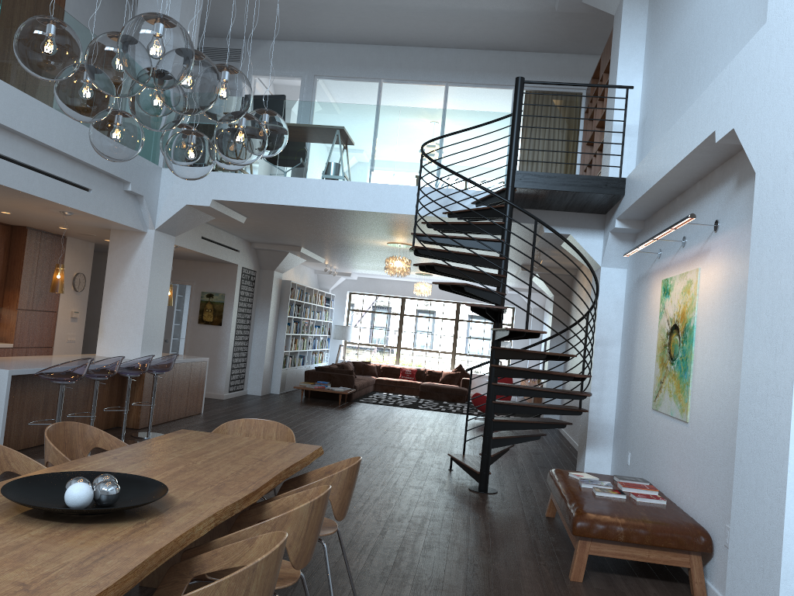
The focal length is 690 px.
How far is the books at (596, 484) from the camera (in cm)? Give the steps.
Edges: (579, 483), (613, 485)
True size ≈ 27.1 cm
Size in the image = √((613 − 579)² + (485 − 483)²) = 34 px
Distance from the camera = focal length × true size / size in the image = 690 × 27.1 / 34 = 550.0 cm
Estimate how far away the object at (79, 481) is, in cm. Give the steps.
Edges: (65, 485), (91, 483)
True size ≈ 9.9 cm
Size in the image = √((91 − 65)² + (485 − 483)²) = 26 px
Distance from the camera = focal length × true size / size in the image = 690 × 9.9 / 26 = 262.7 cm
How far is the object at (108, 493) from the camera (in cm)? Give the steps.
Edges: (106, 480), (106, 506)
True size ≈ 10.1 cm
Size in the image = 506 − 480 = 26 px
Distance from the camera = focal length × true size / size in the image = 690 × 10.1 / 26 = 268.0 cm
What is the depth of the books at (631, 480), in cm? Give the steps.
Edges: (613, 479), (650, 483)
True size ≈ 31.8 cm
Size in the image = √((650 − 613)² + (483 − 479)²) = 37 px
Distance from the camera = focal length × true size / size in the image = 690 × 31.8 / 37 = 593.0 cm
